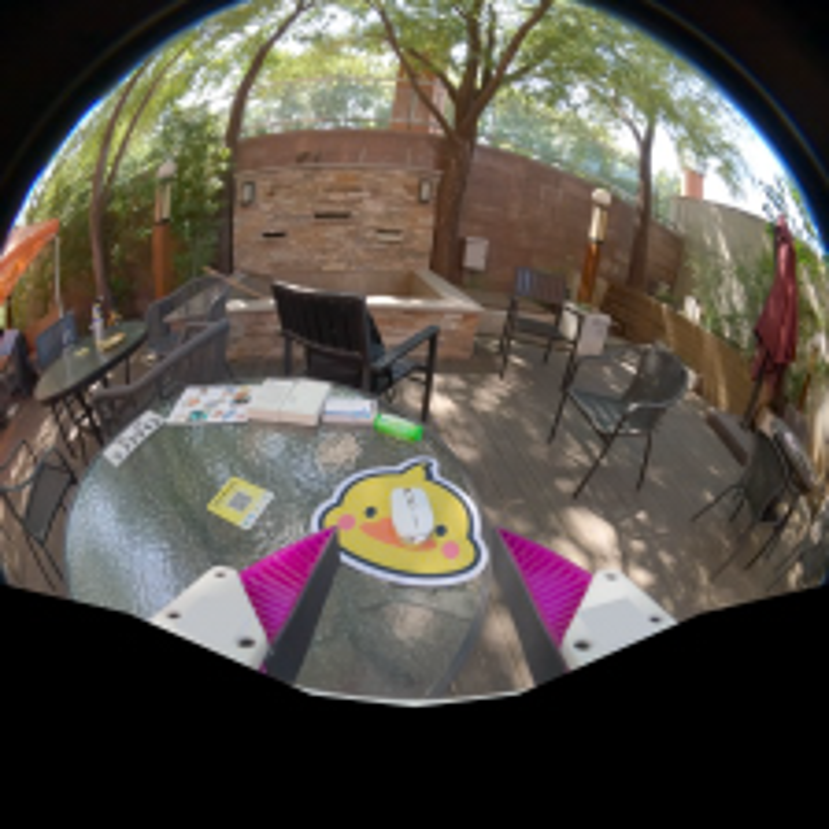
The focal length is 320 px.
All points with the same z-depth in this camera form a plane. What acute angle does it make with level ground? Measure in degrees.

56 deg

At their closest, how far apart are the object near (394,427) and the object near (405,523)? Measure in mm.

59 mm

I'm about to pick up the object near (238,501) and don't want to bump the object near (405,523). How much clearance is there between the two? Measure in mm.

77 mm

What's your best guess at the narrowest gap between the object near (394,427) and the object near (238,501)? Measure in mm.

235 mm

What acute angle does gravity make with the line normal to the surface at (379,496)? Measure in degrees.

3 deg

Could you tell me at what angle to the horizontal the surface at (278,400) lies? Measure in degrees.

2 deg

